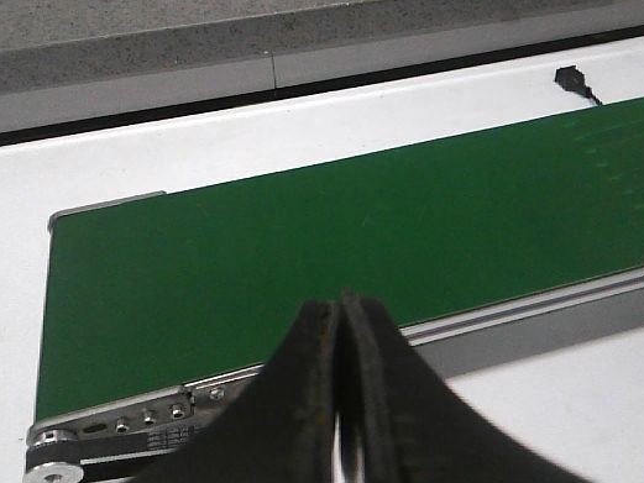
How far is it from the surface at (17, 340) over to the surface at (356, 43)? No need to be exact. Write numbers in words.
thirty-nine centimetres
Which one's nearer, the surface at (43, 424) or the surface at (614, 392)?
the surface at (43, 424)
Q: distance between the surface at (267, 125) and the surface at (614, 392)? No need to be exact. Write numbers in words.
thirty-seven centimetres
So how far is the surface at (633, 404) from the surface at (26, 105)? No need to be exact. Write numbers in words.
fifty-five centimetres
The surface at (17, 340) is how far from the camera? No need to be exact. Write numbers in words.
forty-four centimetres
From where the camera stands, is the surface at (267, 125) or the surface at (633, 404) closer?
the surface at (633, 404)
